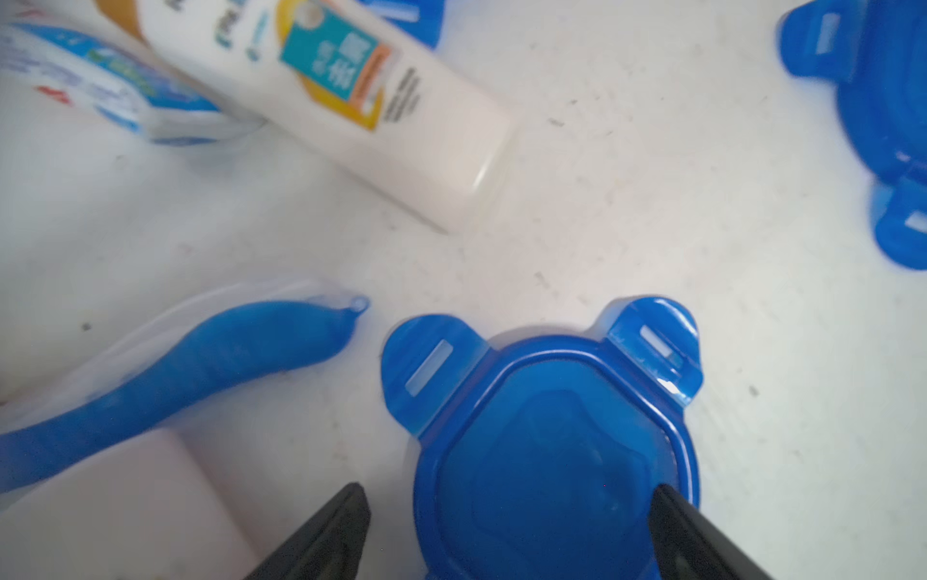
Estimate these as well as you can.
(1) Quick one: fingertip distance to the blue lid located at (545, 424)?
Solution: 2.5 centimetres
